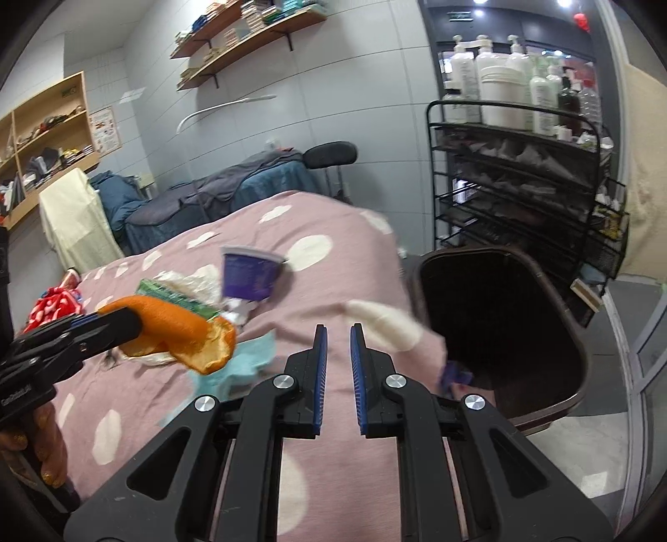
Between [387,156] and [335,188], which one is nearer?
[387,156]

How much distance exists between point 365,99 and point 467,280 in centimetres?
110.8

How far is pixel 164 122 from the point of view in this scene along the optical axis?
1766mm

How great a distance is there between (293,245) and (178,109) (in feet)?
7.469

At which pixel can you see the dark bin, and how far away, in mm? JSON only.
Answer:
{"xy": [500, 300], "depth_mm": 398}

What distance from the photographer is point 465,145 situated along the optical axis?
0.542 m

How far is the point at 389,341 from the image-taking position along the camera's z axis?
0.211 metres

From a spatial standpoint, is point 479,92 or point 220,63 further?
point 220,63

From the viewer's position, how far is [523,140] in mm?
389

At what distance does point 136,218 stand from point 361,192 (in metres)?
1.707

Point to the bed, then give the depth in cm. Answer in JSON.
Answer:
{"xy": [333, 225], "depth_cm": 38.7}

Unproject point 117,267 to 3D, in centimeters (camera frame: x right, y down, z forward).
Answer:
(-74.6, -0.7, 62.7)

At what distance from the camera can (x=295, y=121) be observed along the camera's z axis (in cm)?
131.3

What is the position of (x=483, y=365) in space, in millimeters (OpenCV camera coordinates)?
(330, 218, 487)

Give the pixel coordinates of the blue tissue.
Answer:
[250, 362]

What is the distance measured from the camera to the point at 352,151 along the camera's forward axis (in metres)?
1.177

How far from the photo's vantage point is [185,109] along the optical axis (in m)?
1.566

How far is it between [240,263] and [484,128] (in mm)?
582

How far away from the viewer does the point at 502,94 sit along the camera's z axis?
0.385 meters

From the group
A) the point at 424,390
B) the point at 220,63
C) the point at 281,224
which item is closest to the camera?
the point at 424,390
